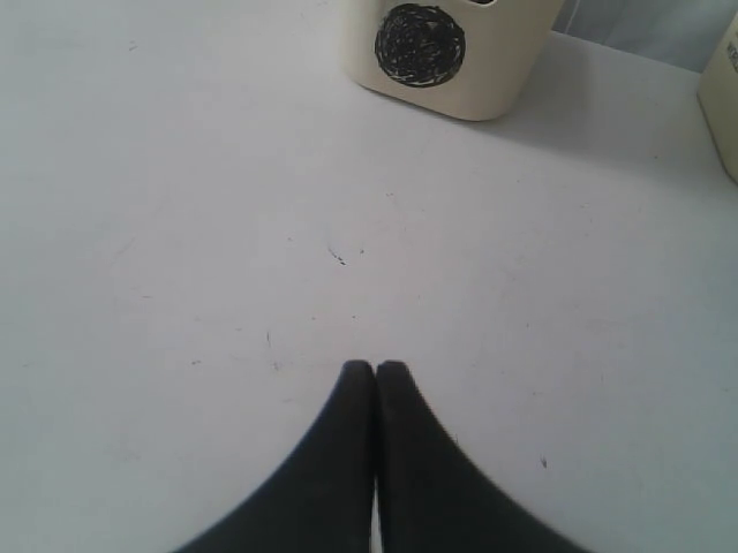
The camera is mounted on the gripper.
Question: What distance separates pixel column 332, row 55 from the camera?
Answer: 19.9 inches

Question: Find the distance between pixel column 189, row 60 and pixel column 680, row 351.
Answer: 15.7 inches

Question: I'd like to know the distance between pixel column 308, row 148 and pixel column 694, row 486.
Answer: 11.7 inches

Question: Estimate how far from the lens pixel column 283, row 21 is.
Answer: 21.0 inches

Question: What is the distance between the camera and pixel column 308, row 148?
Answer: 15.7 inches

